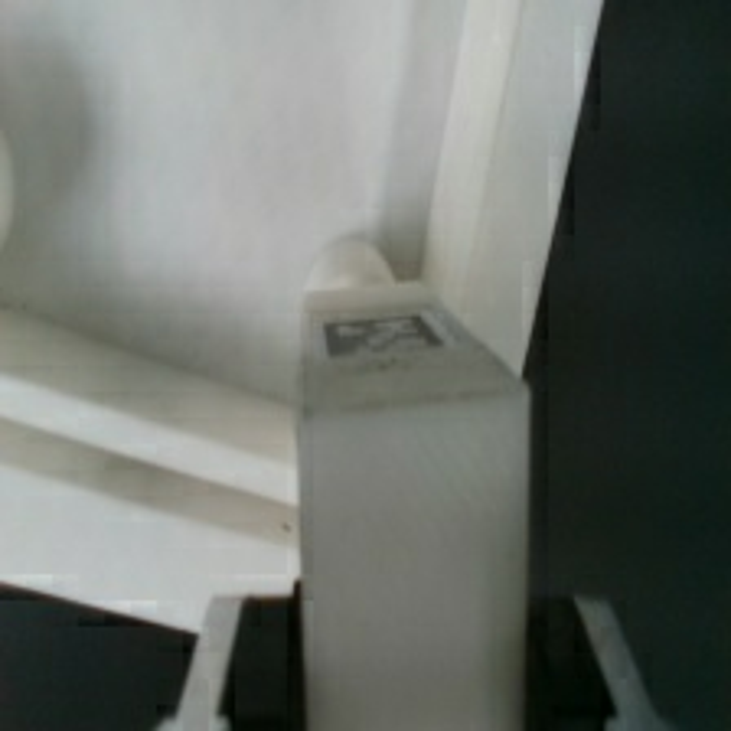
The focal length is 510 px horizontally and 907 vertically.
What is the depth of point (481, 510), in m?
0.068
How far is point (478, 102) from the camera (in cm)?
13.2
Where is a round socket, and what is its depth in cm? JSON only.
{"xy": [354, 256], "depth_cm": 15.4}
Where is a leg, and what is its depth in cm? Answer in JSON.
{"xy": [409, 491], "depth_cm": 6.6}
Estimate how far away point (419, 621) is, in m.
0.069
